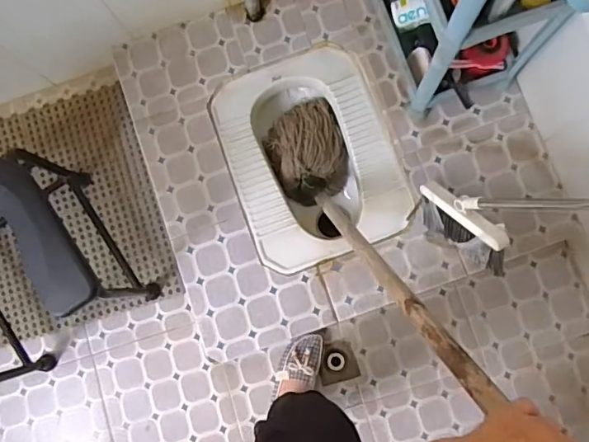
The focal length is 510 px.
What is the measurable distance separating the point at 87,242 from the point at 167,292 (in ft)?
0.81

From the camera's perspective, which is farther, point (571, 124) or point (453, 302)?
point (453, 302)

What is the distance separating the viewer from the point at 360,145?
47.63 inches

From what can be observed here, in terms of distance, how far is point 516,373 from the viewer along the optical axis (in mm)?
1182

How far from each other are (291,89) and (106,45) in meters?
0.48

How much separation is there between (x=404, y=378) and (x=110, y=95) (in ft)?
3.41

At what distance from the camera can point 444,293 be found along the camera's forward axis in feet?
4.03

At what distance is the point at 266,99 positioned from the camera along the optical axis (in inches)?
49.59

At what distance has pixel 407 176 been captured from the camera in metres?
1.18

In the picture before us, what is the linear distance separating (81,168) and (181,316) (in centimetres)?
46.9

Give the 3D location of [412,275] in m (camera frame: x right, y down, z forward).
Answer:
(0.261, 0.119, 1.125)

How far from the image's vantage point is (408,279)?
1.12 meters

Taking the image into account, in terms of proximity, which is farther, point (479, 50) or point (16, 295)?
point (16, 295)

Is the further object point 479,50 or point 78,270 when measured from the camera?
point 479,50

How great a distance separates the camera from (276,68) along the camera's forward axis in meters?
1.24

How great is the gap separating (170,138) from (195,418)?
26.93 inches

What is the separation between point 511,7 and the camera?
0.86 metres

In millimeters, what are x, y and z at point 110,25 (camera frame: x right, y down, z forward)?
(-445, -470, 1229)

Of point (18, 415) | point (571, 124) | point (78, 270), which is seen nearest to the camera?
point (78, 270)

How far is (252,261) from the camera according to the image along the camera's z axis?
116.5 centimetres

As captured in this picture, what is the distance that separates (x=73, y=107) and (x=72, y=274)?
645mm

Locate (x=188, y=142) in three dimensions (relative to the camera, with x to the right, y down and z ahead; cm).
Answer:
(-25.4, -18.9, 122.2)

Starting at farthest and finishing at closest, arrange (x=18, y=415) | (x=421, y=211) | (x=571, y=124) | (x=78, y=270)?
(x=18, y=415) > (x=421, y=211) > (x=571, y=124) > (x=78, y=270)
